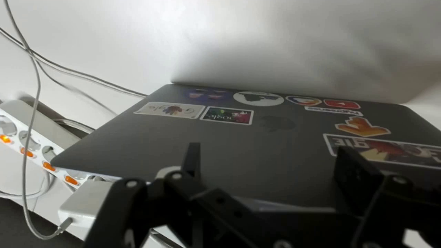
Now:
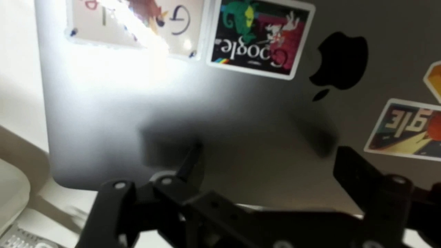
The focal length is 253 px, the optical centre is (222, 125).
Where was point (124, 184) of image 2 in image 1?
on the gripper
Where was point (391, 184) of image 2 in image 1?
on the gripper
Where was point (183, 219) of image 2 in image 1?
on the gripper
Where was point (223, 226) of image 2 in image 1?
on the gripper
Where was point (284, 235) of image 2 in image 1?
on the gripper
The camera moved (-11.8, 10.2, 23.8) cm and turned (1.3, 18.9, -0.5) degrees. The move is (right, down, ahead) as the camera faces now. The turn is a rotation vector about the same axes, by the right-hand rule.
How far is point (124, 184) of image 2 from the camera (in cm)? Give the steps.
Match in image 1: it moves with the camera, so can't triangulate
Depth ≈ 10.5 cm
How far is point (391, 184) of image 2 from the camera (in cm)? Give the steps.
Match in image 1: it moves with the camera, so can't triangulate
Depth ≈ 11.3 cm
